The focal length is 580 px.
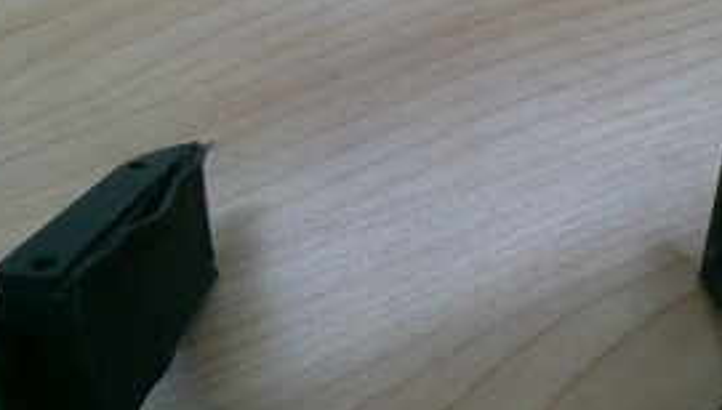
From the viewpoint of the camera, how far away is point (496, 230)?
0.10 meters

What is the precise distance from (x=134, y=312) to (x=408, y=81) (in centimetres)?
6.8

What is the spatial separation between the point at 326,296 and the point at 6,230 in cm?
6.0

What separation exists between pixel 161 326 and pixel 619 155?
0.08 m

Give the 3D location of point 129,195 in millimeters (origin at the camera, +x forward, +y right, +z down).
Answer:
(76, -30, -1)

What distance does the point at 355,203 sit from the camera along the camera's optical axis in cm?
10.7

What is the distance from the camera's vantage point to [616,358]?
0.09m

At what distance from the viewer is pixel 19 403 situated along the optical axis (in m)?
0.07

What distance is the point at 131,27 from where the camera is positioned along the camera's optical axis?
0.413 feet

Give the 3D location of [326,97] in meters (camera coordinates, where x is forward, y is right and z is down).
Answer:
(0.116, -0.007, -0.022)

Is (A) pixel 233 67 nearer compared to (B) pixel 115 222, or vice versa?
(B) pixel 115 222

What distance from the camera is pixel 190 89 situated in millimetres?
119

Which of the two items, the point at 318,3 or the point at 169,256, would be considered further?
the point at 318,3

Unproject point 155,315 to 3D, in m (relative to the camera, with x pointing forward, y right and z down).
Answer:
(0.078, -0.026, 0.014)

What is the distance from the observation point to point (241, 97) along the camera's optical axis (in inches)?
4.62

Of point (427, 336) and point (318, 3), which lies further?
point (318, 3)

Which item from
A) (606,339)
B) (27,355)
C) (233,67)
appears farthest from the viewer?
(233,67)

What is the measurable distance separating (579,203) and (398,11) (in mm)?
56

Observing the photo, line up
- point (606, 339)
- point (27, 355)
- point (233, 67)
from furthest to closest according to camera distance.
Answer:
point (233, 67), point (606, 339), point (27, 355)

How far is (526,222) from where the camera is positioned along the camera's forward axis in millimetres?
103

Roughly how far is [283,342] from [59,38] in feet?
0.27

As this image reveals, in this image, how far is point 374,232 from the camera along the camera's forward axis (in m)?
0.10
